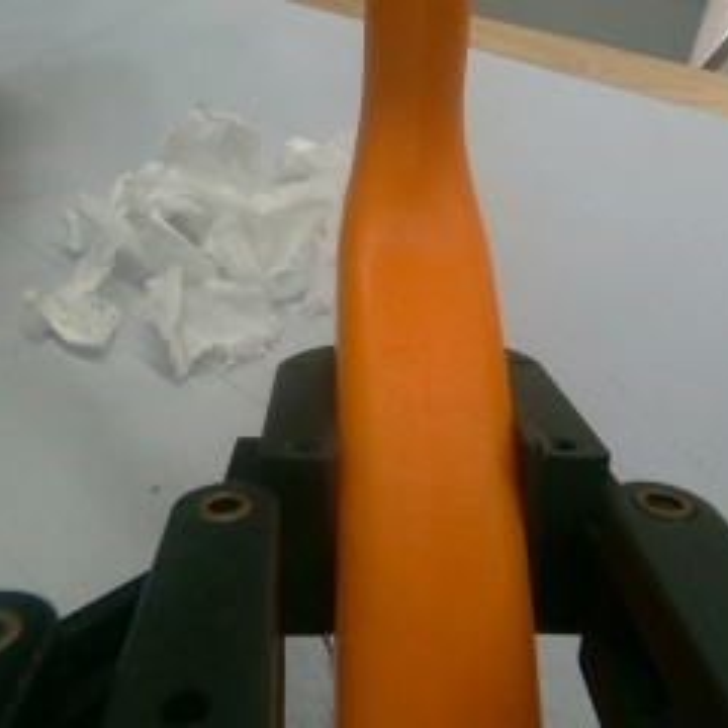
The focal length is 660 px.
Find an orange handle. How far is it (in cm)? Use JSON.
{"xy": [438, 668], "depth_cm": 6.9}
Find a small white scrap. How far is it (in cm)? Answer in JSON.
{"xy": [210, 232], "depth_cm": 27.3}
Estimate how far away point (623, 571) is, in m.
0.066
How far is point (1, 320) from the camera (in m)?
0.278
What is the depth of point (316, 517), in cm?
7.7
